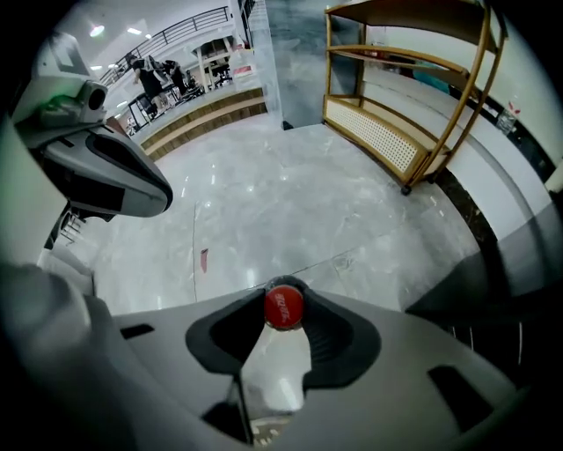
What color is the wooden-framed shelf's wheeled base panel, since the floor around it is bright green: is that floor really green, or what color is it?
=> Gray
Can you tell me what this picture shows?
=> A wide-angle view of a gripper holding a red-capped bottle above a shiny gray floor, with a wheeled shelf on the right, another piece of robotic equipment on the left and people in the background.
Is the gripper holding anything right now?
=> Yes, it is holding a clear bottle with a red cap between its black fingers.
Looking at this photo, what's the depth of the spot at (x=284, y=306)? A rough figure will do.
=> 92 mm
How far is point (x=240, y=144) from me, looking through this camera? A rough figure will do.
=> 730 mm
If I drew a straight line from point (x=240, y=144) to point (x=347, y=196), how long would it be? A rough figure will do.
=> 700 mm
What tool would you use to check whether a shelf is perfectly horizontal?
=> A spirit level
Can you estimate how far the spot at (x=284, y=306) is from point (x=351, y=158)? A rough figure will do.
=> 677 mm
